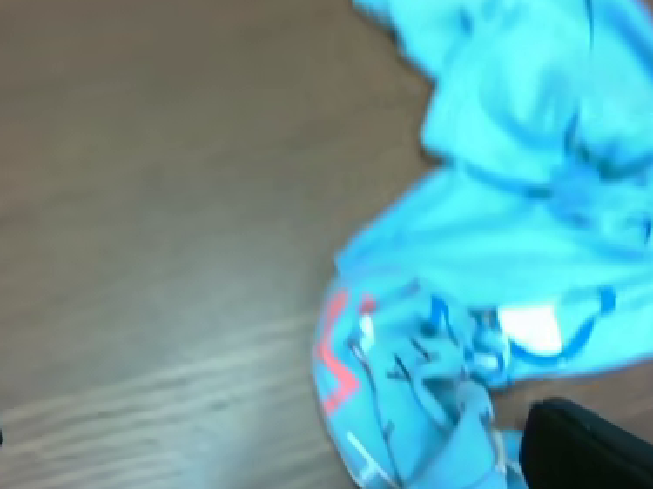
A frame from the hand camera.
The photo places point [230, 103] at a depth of 36.5 centimeters.
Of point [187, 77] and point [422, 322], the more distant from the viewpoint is point [187, 77].
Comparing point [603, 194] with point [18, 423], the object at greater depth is point [603, 194].
